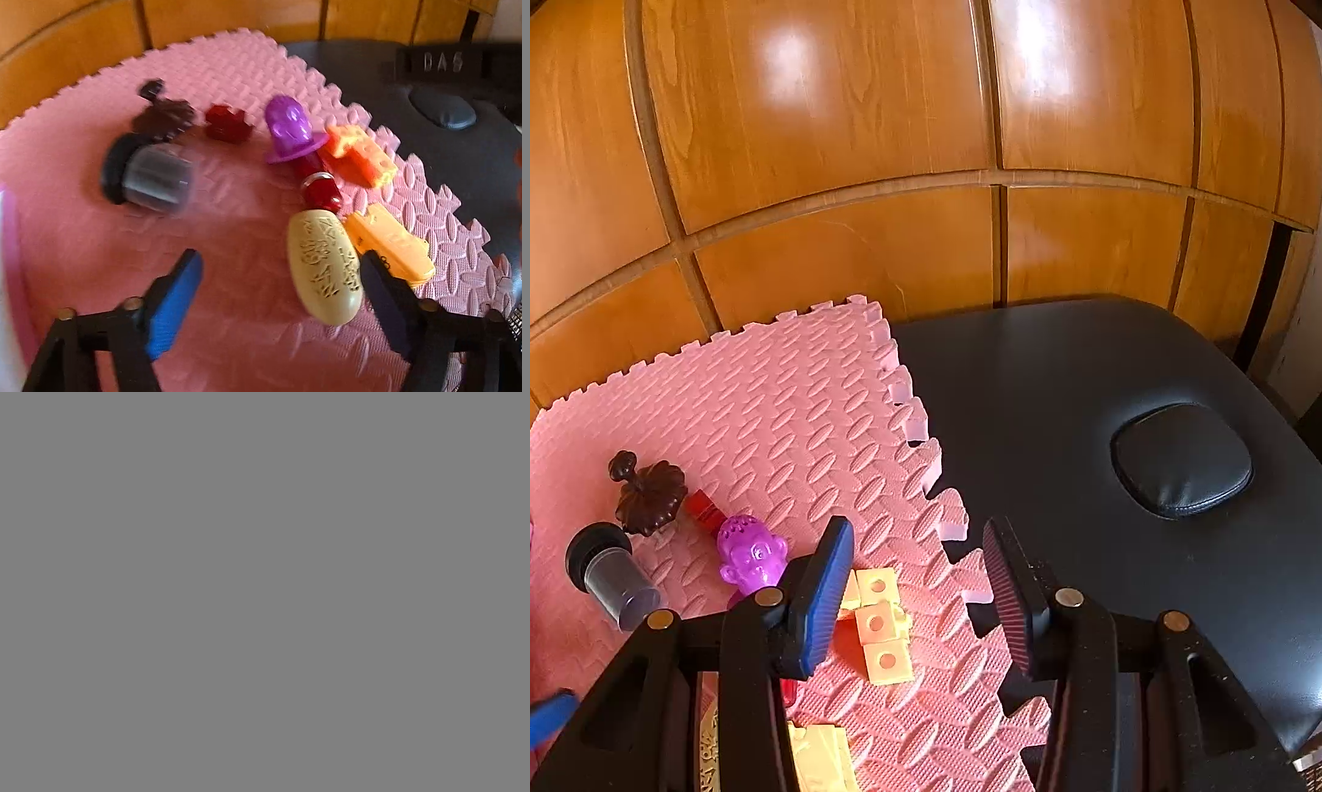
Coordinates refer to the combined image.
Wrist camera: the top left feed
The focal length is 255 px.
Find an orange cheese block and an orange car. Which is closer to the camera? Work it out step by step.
Orange cheese block: at (358, 152), depth ≈ 20.8 cm
Orange car: at (388, 240), depth ≈ 14.9 cm
Depths: 14.9 < 20.8
Closer to the camera: orange car
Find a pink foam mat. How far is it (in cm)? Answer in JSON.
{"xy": [240, 349], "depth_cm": 12.9}
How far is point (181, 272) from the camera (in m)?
0.092
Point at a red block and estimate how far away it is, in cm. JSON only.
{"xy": [226, 122], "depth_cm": 21.8}
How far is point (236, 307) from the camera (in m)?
0.146
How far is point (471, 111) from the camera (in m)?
0.363
